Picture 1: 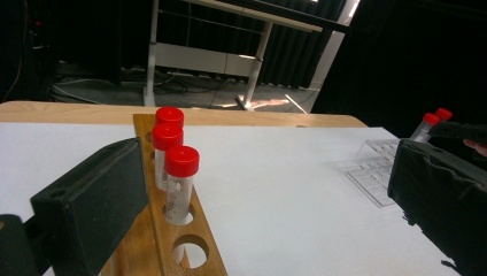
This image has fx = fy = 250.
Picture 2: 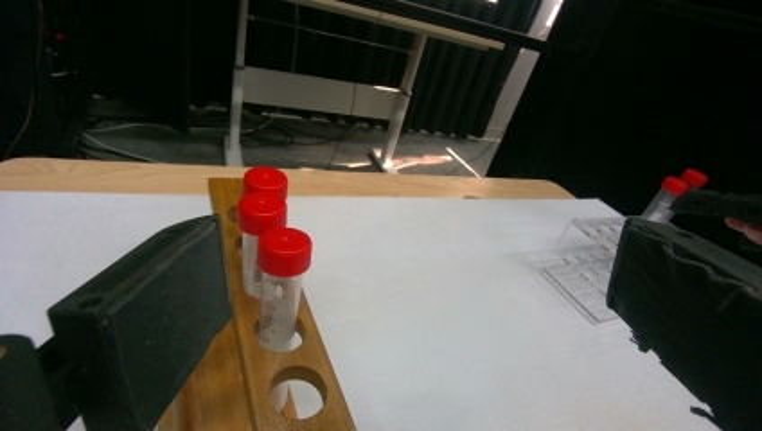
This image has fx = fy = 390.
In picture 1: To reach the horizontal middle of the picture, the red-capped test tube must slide right.
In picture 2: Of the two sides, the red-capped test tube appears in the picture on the left.
